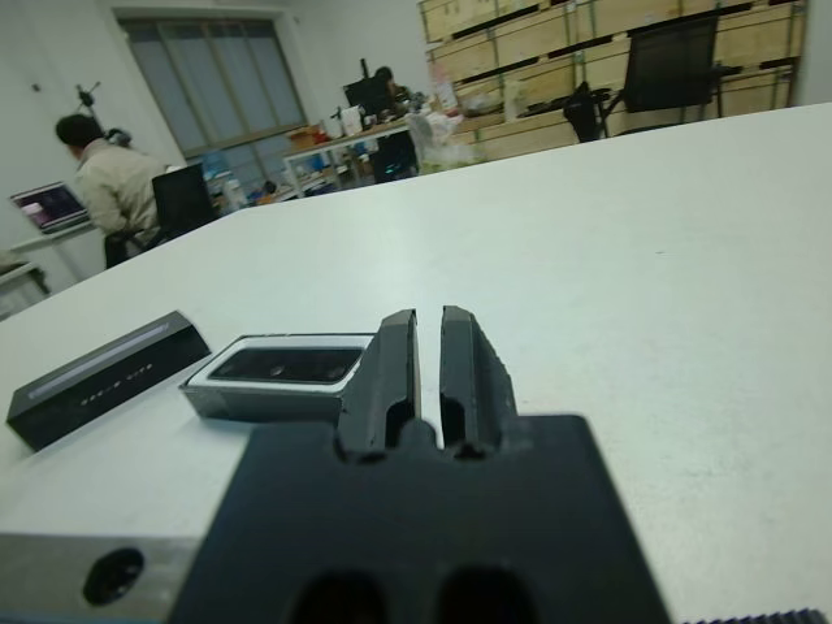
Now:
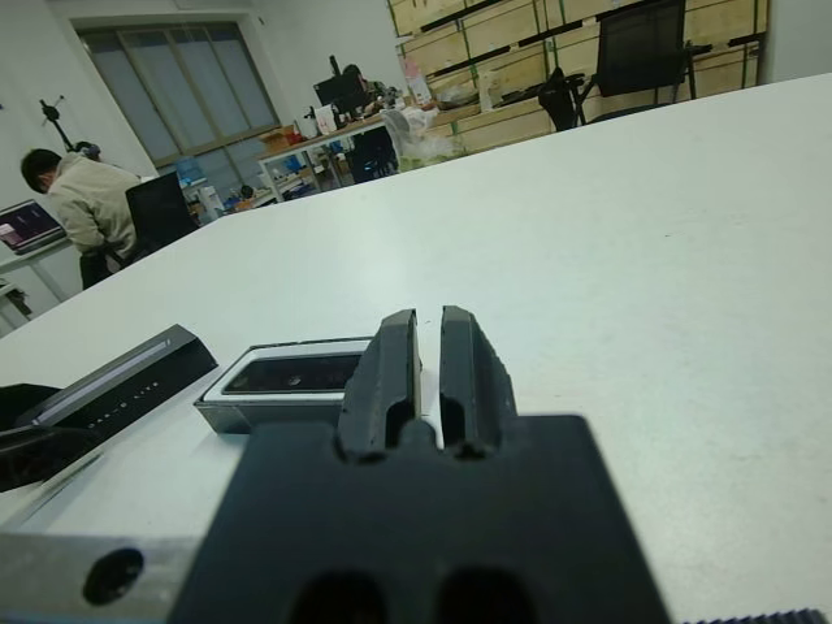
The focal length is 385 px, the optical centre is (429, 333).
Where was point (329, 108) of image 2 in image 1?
[356, 109]
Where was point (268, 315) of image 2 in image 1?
[268, 306]
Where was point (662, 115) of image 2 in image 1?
[682, 132]
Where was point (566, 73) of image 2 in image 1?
[592, 87]
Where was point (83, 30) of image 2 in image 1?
[124, 19]
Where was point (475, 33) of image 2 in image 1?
[505, 42]
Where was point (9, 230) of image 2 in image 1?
[38, 210]
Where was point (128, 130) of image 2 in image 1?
[159, 120]
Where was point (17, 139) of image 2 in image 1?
[51, 121]
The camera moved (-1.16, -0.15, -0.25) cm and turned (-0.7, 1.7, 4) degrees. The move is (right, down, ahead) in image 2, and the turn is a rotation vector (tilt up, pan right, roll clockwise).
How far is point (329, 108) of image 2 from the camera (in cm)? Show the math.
In image 1: (356, 109)
Lens distortion: small
Without the rotation = (356, 109) rotated by (0.7, -1.7, -4) degrees = (328, 107)
Shift in x = 328 − 329 = -1 px, too small to triangulate
Depth ≈ 298.4 cm
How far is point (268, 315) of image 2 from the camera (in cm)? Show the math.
In image 1: (268, 306)
Lens distortion: small
Without the rotation = (268, 306) rotated by (0.7, -1.7, -4) degrees = (253, 313)
Shift in x = 253 − 268 = -15 px
Pixels from centre = 253 − 429 = -176 px
Depth = (focal length × move right − pixels from centre × move ahead) / shift = (385 × (-1.16) − (-176) × (-0.25)) / (-15) = (-446.6 − 44) / (-15) = -490.6 / (-15) = 32.7 cm
